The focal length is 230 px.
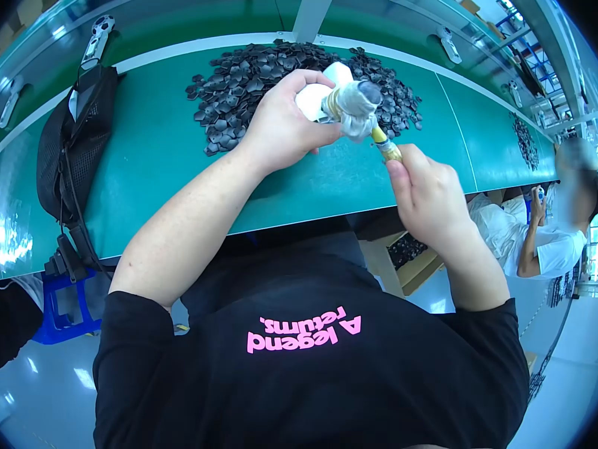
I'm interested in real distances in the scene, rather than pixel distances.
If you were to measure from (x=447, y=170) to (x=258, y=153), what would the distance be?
0.192 m

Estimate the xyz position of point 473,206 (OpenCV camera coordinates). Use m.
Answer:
(0.907, -0.100, 0.933)

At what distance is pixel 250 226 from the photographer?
1.010 ft

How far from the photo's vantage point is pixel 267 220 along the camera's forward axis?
31.4 cm

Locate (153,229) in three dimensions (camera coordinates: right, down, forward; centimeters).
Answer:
(-15.7, 0.4, 21.1)

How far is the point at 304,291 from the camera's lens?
0.311 m

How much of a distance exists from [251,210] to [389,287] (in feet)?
2.420

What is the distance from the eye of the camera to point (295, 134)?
214mm

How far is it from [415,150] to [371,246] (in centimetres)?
72.9

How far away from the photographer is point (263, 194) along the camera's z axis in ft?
1.040

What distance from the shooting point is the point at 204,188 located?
0.216 metres

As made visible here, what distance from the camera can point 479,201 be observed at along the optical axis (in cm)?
89.6

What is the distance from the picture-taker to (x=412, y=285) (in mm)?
888

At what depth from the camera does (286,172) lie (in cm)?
32.6

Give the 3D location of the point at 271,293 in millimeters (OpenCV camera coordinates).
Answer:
(-39, 99, 316)
